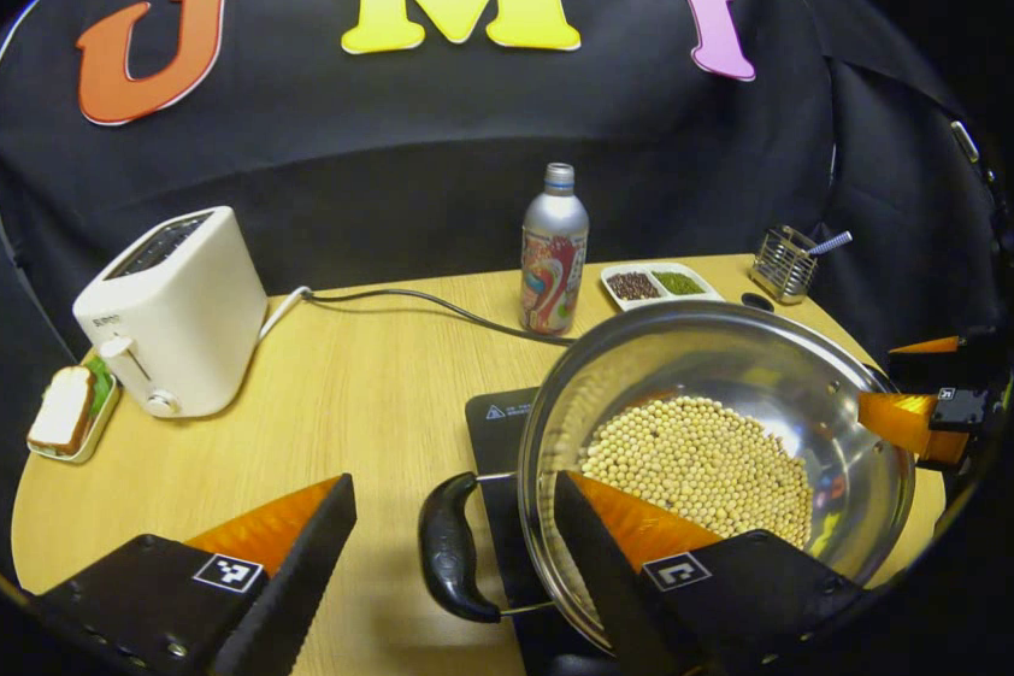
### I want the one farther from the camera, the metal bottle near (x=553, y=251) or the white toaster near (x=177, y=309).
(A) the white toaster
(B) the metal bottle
(B) the metal bottle

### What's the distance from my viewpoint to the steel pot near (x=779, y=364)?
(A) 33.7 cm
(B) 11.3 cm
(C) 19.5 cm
(C) 19.5 cm

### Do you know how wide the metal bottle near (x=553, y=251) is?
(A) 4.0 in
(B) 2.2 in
(B) 2.2 in

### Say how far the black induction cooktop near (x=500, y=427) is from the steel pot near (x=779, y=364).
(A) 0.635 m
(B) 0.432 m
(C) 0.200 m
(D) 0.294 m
(C) 0.200 m

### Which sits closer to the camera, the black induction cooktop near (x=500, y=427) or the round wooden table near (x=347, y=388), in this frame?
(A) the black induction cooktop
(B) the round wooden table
(A) the black induction cooktop

